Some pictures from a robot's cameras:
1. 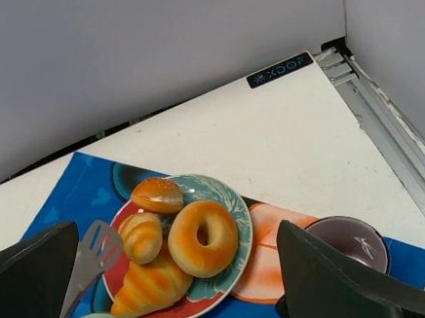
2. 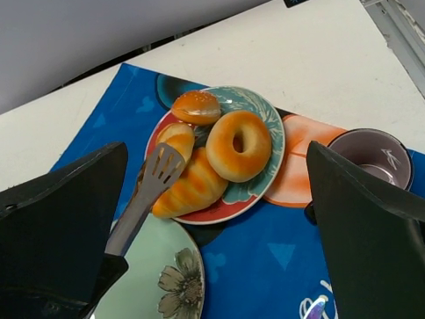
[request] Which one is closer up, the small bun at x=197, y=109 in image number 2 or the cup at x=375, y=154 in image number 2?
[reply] The cup is nearer the lens.
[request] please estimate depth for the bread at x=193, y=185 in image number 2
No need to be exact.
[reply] Approximately 0.43 meters.
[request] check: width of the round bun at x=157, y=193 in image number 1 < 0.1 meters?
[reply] yes
